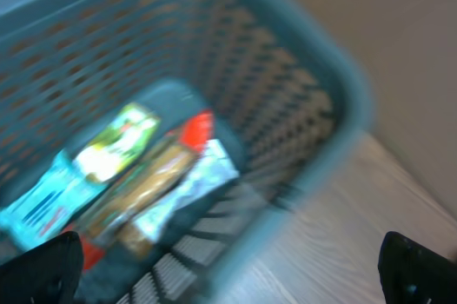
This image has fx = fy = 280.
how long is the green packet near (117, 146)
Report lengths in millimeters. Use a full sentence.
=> The span of the green packet near (117, 146) along its longest direction is 136 millimeters.
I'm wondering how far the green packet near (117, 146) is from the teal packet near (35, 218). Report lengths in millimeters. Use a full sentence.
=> The teal packet near (35, 218) and the green packet near (117, 146) sit about 145 millimeters from each other.
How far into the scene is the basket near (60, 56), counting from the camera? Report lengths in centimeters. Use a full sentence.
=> The basket near (60, 56) is at a depth of 30.6 centimeters.
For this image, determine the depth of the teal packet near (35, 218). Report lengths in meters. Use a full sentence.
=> The estimated depth of the teal packet near (35, 218) from the camera is 0.378 meters.
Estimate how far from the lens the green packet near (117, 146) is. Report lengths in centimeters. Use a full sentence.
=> The estimated depth of the green packet near (117, 146) from the camera is 43.2 centimeters.
